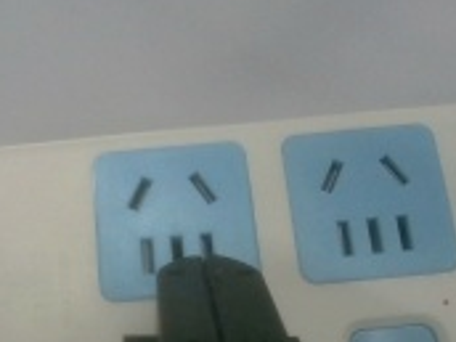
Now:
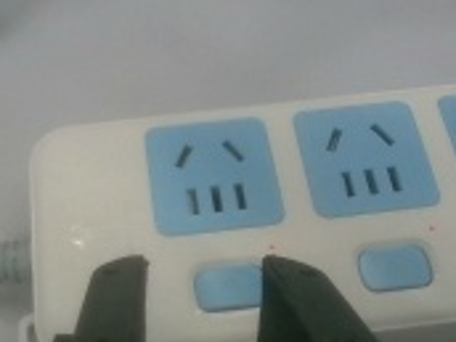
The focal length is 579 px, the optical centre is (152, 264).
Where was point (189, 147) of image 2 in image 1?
[148, 180]
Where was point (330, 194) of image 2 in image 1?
[321, 251]
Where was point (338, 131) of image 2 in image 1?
[337, 163]
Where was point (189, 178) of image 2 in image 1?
[145, 224]
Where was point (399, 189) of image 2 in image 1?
[409, 247]
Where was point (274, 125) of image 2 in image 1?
[257, 153]
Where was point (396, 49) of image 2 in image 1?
[423, 31]
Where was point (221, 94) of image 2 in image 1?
[202, 86]
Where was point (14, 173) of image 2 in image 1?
out of view
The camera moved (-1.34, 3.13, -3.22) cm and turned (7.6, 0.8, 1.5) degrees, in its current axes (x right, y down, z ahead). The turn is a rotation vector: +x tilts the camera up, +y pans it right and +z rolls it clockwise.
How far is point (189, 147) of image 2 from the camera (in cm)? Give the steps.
Match in image 1: (148, 180)
Lens distortion: small
Corrected for the turn = (148, 180) rotated by (-7.6, -0.8, -1.5) degrees = (139, 258)
Parallax in y = 258 − 147 = 111 px
Pixels from centre = 258 − 264 = -6 px
Depth = (focal length × move down − pixels from centre × move ahead) ÷ parallax = (579 × 3.13 − (-6) × (-3.22)) ÷ 111 = (1812.27 − 19.32) ÷ 111 = 1792.95 ÷ 111 = 16.2 cm
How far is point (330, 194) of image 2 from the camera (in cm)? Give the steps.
Match in image 1: (321, 251)
Lens distortion: small
Corrected for the turn = (321, 251) rotated by (-7.6, -0.8, -1.5) degrees = (314, 324)
Parallax in y = 324 − 194 = 130 px
Pixels from centre = 324 − 264 = 60 px
Depth = (focal length × move down − pixels from centre × move ahead) ÷ parallax = (579 × 3.13 − 60 × (-3.22)) ÷ 130 = (1812.27 − (-193.2)) ÷ 130 = 2005.47 ÷ 130 = 15.4 cm
